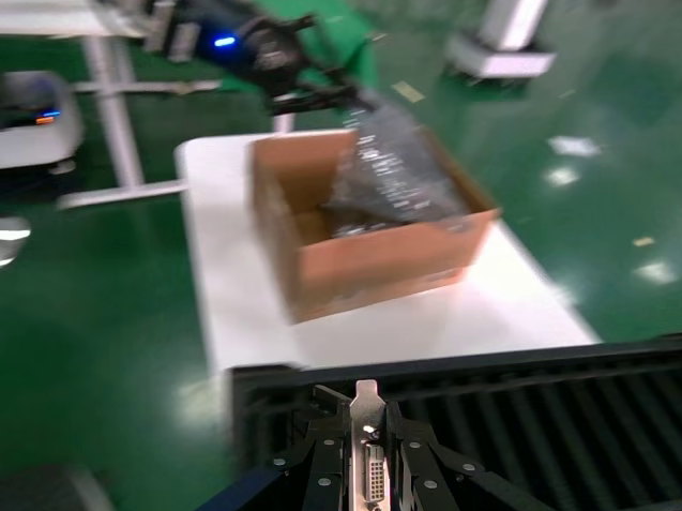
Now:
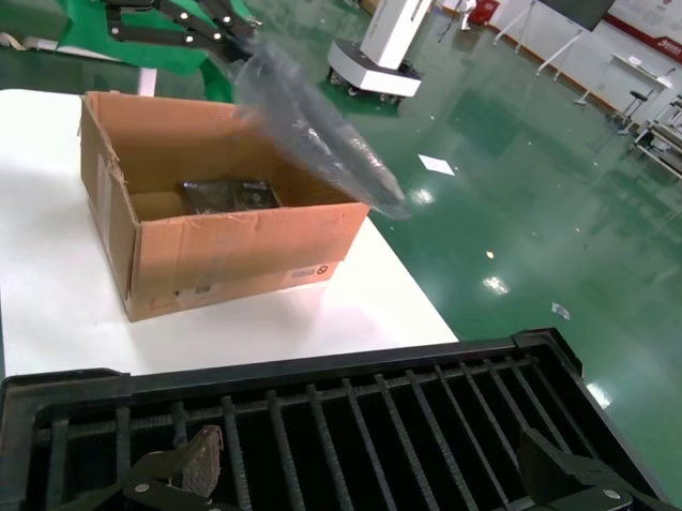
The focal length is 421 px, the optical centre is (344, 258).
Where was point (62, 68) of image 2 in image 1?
[216, 102]
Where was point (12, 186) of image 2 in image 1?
[203, 219]
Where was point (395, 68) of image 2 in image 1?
[518, 48]
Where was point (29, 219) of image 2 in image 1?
[217, 244]
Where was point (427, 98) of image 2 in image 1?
[561, 71]
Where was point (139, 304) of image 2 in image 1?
[301, 309]
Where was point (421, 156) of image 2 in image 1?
[554, 140]
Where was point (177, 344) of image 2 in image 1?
[330, 342]
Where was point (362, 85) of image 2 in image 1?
[482, 74]
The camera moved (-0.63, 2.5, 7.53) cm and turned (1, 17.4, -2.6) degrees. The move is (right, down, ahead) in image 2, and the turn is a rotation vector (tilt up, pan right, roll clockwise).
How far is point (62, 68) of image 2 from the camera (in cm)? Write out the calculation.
Same point in image 1: (216, 102)
Lens distortion: small
Corrected for the turn = (216, 102) rotated by (-1, -17.4, 2.6) degrees = (67, 77)
Shift in y = 77 - 68 = 9 px, too small to triangulate
Depth by eye ~ 206.1 cm
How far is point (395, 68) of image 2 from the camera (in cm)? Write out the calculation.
Same point in image 1: (518, 48)
Lens distortion: small
Corrected for the turn = (518, 48) rotated by (-1, -17.4, 2.6) degrees = (389, 77)
Shift in y = 77 - 68 = 9 px, too small to triangulate
Depth by eye ~ 326.6 cm
